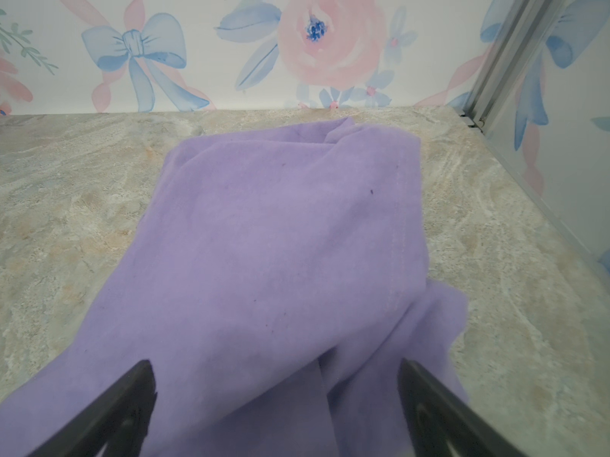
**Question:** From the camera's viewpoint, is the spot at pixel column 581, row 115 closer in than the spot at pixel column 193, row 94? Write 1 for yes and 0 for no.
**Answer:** 1

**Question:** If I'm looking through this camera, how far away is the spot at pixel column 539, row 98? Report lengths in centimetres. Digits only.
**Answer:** 35.2

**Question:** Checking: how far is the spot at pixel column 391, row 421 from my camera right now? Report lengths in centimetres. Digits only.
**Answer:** 12.9

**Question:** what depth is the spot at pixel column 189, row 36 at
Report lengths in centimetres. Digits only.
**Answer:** 33.6

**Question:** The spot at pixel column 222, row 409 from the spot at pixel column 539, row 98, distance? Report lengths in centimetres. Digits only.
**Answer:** 46.4

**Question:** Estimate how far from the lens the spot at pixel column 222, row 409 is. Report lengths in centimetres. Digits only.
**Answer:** 11.4

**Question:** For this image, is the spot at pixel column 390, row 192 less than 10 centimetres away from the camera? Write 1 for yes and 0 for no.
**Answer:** 0

